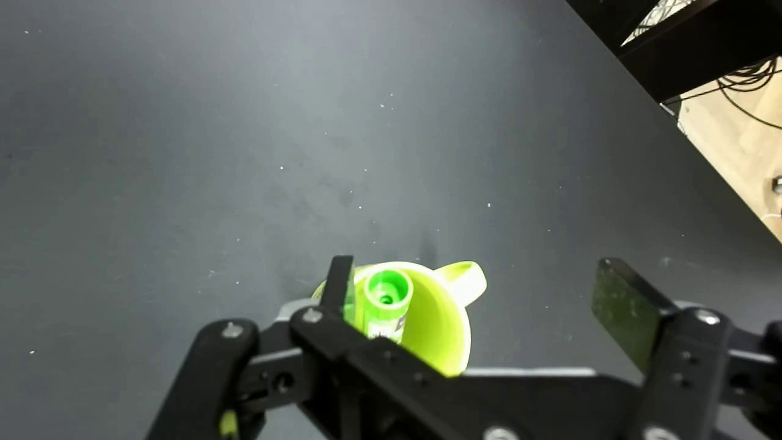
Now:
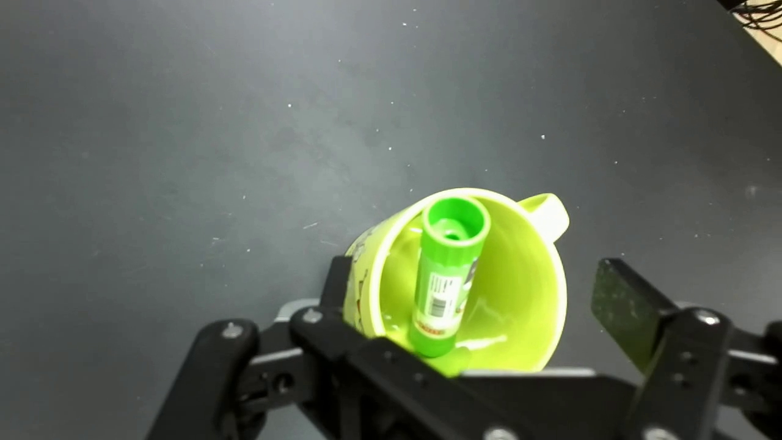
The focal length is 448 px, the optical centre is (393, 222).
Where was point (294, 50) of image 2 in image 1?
[289, 123]
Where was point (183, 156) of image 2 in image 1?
[192, 204]
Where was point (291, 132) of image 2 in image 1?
[281, 189]
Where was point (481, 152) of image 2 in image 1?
[436, 214]
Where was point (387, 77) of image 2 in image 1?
[363, 149]
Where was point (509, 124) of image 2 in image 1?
[461, 193]
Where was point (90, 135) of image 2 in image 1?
[121, 183]
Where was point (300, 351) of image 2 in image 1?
on the gripper
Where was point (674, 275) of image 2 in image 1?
[589, 327]
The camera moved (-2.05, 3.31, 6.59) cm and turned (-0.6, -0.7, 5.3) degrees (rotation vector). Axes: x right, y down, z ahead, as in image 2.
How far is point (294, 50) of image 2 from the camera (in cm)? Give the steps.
In image 1: (289, 123)
Lens distortion: small
Corrected for the turn = (289, 123) rotated by (0.6, 0.7, -5.3) degrees = (286, 128)
Disparity in y = 128 - 50 = 78 px
Pixels from centre = 128 - 222 = -94 px
Depth = (focal length * move down - pixels from centre * move ahead) / disparity = (448 * 3.31 - (-94) * 6.59) / 78 = (1482.88 - (-619.46)) / 78 = 2102.34 / 78 = 27.0 cm
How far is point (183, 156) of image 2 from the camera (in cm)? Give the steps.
In image 1: (192, 204)
Lens distortion: small
Corrected for the turn = (192, 204) rotated by (0.6, 0.7, -5.3) degrees = (197, 218)
Disparity in y = 218 - 156 = 62 px
Pixels from centre = 218 - 222 = -4 px
Depth = (focal length * move down - pixels from centre * move ahead) / disparity = (448 * 3.31 - (-4) * 6.59) / 62 = (1482.88 - (-26.36)) / 62 = 1509.24 / 62 = 24.3 cm
